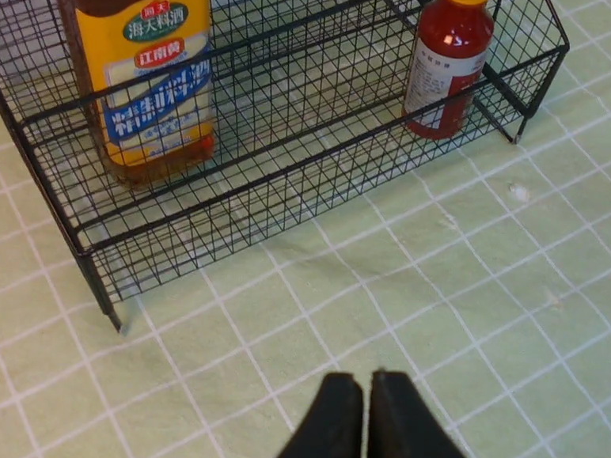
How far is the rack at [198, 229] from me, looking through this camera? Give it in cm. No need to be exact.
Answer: Approximately 55 cm.
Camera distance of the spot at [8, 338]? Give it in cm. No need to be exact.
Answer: Looks like 49 cm.
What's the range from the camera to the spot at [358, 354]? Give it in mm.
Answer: 503 mm or so.
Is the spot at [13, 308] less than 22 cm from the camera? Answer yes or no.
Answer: No
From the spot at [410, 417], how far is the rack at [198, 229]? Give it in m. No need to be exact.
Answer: 0.46 m or so.
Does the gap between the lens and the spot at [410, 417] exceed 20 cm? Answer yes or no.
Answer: No
